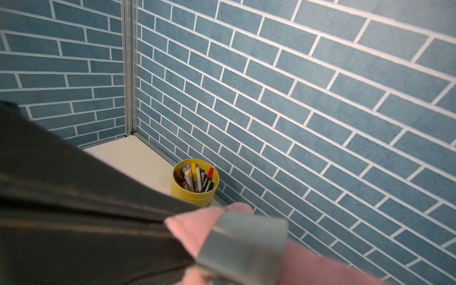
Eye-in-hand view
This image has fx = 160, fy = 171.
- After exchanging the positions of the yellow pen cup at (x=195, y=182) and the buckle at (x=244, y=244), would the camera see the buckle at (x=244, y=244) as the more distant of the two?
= yes
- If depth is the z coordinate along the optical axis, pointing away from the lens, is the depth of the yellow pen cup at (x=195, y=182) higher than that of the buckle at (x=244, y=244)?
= yes
